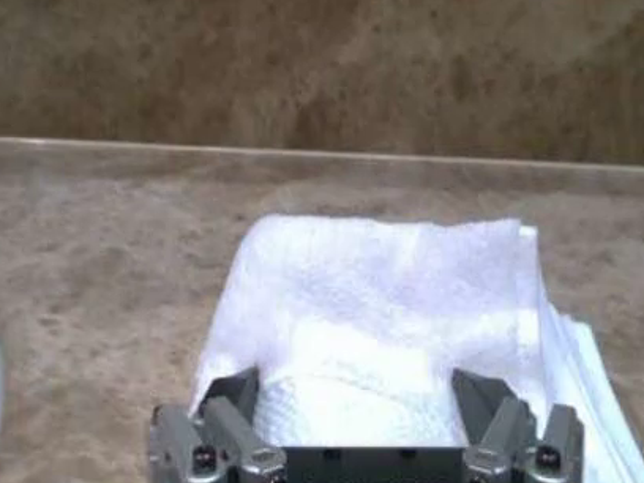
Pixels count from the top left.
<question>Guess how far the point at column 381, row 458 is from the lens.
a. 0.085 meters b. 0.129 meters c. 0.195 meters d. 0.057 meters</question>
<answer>b. 0.129 meters</answer>
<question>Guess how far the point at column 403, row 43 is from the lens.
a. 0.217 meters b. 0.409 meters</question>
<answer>b. 0.409 meters</answer>
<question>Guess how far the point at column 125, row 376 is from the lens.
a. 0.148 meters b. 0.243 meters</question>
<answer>b. 0.243 meters</answer>
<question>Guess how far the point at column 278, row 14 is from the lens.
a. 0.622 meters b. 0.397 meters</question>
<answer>b. 0.397 meters</answer>
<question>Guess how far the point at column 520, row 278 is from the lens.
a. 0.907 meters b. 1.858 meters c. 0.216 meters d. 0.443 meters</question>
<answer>c. 0.216 meters</answer>
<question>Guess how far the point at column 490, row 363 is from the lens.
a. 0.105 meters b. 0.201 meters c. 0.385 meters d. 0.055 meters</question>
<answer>b. 0.201 meters</answer>
